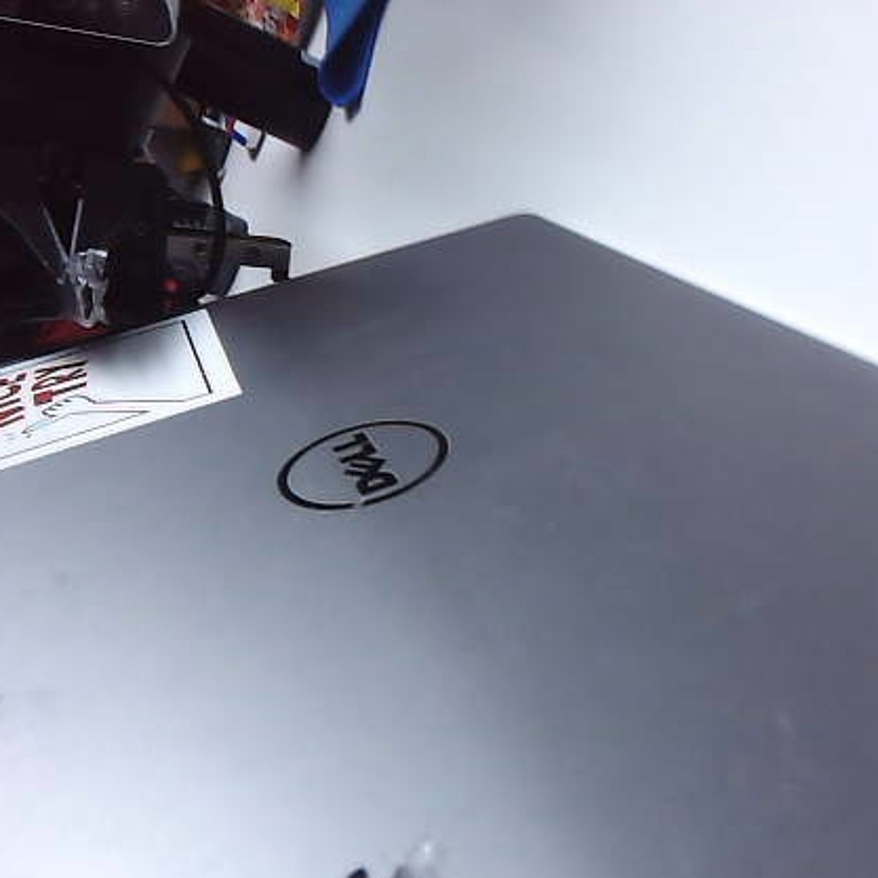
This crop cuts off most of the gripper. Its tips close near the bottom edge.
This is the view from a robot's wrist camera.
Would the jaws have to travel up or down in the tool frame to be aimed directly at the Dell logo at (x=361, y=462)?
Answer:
down
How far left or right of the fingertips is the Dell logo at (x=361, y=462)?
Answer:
2.1 centimeters to the left
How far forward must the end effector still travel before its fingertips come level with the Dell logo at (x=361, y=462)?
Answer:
14.3 centimeters
